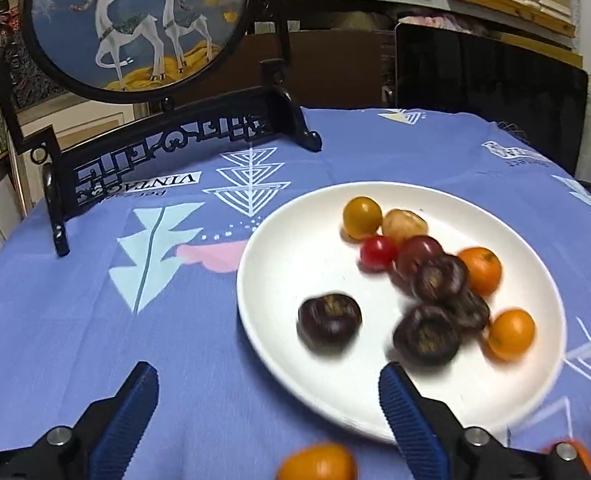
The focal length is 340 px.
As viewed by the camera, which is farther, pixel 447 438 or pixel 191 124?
pixel 191 124

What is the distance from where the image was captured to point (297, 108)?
48.8 centimetres

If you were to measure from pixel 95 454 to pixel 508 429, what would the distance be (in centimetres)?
22.5

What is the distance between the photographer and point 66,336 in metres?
0.233

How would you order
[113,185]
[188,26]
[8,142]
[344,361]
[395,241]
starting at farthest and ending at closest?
1. [8,142]
2. [113,185]
3. [188,26]
4. [395,241]
5. [344,361]

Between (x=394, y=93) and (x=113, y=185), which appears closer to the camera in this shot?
(x=113, y=185)

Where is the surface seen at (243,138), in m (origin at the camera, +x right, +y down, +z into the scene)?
(-0.077, -0.155, 0.505)

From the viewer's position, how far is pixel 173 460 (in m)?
0.160

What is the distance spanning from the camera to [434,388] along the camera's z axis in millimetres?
190

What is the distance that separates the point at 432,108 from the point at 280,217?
1061 mm

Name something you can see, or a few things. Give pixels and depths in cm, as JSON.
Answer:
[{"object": "black stand", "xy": [138, 6], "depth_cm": 31.5}, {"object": "red tomato", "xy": [378, 250], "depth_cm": 26.4}, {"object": "white plate", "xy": [289, 246], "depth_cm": 28.4}, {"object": "dark monitor", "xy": [490, 107], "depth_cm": 107.7}, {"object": "yellow-orange fruit", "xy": [316, 475], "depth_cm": 13.1}]

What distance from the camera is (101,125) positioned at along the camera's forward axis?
3.445 feet

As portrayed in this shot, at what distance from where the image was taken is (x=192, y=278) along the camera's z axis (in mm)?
283

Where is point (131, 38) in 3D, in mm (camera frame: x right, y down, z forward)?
(-190, -253, 332)

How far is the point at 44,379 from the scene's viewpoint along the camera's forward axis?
197mm

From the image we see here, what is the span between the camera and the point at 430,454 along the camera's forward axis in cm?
6.7

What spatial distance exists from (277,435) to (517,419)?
0.140 meters

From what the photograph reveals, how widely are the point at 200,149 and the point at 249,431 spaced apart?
400 millimetres
